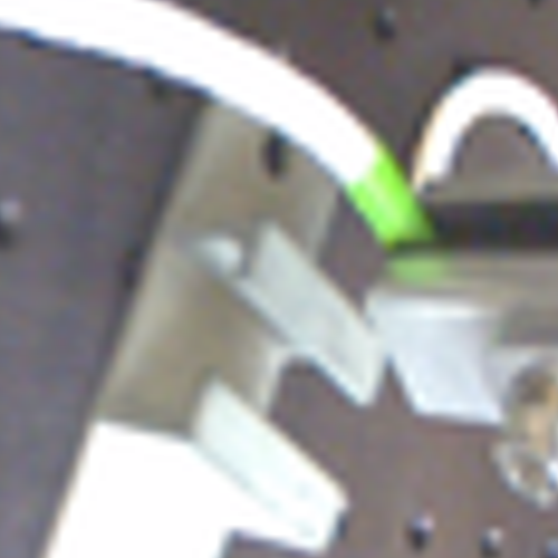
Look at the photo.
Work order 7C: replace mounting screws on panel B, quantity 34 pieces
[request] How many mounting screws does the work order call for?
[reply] The work order calls for 34 pieces.
[request] Say whether the spot at pixel (x=216, y=120) sits closer to the lens than the point at pixel (x=197, y=466) does.
[reply] Nope.
[request] Straight-line distance, the spot at pixel (x=533, y=505) to the spot at pixel (x=360, y=235)? No need to be exact. Spell it out.
[reply] Three inches.
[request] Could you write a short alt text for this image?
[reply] A blurry close-up of a thick white cable with a bright green end, beside pale metal-looking brackets on a dark surface with small holes.
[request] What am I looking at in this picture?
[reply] It's a blurry close view of white, cable-like curves, one with a green tip, near angular pale brackets over a dark surface dotted with holes.
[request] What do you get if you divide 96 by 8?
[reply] Dividing 96 by 8 gives 12.
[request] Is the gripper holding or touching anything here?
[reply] Not clear from this view
[request] How far away does the spot at pixel (x=62, y=495) sit from the point where this was shot? No need to be exact. Spell it out.
[reply] Six inches.
